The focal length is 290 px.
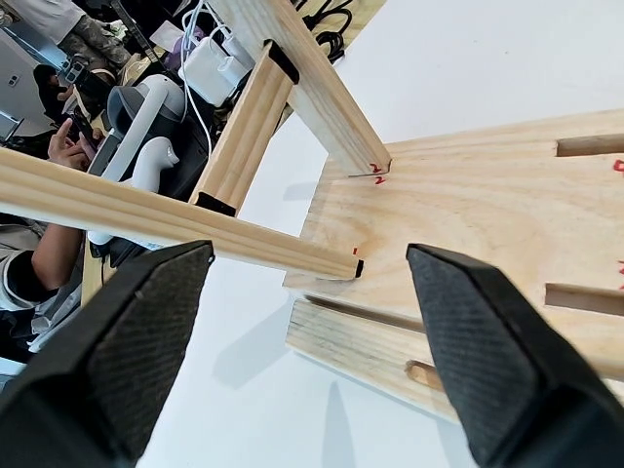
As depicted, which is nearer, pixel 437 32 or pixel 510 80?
pixel 510 80

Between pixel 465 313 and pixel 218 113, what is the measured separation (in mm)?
530

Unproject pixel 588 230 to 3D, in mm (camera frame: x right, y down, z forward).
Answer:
(133, -5, 141)

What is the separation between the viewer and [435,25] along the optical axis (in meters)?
0.32

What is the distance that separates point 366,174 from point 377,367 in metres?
0.14

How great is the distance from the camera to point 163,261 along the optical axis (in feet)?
0.24

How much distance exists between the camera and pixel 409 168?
0.22 meters

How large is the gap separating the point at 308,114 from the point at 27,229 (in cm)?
95.5

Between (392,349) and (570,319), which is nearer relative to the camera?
(570,319)

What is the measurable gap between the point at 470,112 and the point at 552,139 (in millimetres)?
91

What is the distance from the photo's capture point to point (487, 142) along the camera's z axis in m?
0.19

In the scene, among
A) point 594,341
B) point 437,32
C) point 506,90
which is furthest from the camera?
point 437,32

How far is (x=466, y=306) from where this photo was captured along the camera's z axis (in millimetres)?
67

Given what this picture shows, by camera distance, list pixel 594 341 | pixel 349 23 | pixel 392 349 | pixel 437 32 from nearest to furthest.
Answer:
pixel 594 341 < pixel 392 349 < pixel 437 32 < pixel 349 23

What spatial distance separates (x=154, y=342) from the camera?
2.60 inches

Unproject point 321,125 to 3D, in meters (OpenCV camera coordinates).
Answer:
(0.008, -0.084, 0.213)

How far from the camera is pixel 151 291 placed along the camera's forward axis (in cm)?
6.5

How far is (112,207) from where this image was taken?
112 millimetres

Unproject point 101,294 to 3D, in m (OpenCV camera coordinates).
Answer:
(-0.043, 0.011, 0.061)

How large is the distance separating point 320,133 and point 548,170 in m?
0.14

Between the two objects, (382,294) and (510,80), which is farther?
(510,80)

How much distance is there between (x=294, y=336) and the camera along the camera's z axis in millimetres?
229

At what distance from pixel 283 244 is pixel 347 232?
79mm
